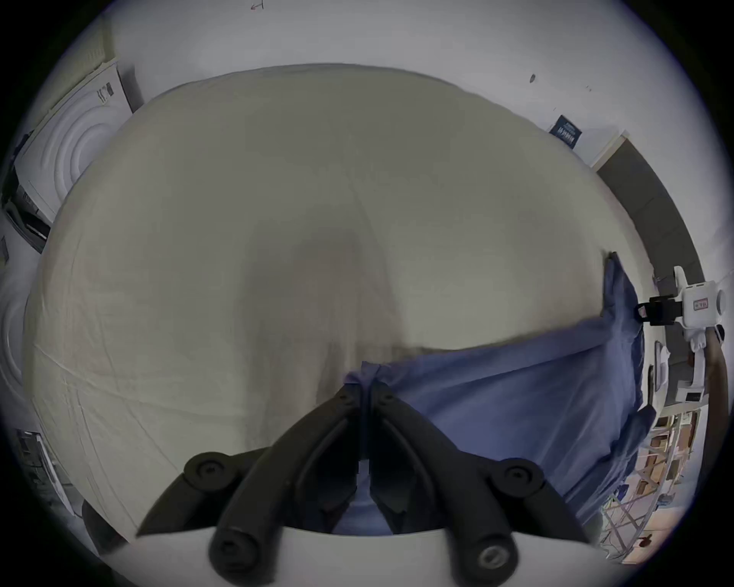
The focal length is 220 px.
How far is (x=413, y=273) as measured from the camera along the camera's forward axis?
171 mm

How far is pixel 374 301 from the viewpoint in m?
0.158

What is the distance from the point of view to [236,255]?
154 millimetres

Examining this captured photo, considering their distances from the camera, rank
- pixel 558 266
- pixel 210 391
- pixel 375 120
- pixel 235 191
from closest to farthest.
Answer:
pixel 210 391
pixel 235 191
pixel 558 266
pixel 375 120

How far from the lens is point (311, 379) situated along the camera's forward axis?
0.134m

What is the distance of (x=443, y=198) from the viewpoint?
208 mm

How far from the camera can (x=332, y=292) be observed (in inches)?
6.14

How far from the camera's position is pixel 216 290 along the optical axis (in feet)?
0.468

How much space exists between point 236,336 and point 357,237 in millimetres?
121

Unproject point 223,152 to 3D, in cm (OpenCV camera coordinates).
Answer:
(-18.3, -18.0, 19.5)

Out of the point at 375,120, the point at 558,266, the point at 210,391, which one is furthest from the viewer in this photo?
the point at 375,120

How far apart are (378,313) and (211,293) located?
0.132 metres

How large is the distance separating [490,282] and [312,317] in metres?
0.157

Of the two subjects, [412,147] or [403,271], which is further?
[412,147]

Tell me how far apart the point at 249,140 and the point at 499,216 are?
0.328 m

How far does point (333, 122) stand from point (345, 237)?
20.8cm

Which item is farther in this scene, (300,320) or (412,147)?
(412,147)

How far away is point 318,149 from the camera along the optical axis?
0.210 metres

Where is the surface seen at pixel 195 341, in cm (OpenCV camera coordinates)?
(-13.0, 3.6, 12.8)

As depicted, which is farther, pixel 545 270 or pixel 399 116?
pixel 399 116

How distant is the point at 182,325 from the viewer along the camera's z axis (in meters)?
0.129

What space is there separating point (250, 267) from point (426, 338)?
5.69 inches

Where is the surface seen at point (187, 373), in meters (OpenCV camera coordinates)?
(-0.134, 0.059, 0.119)
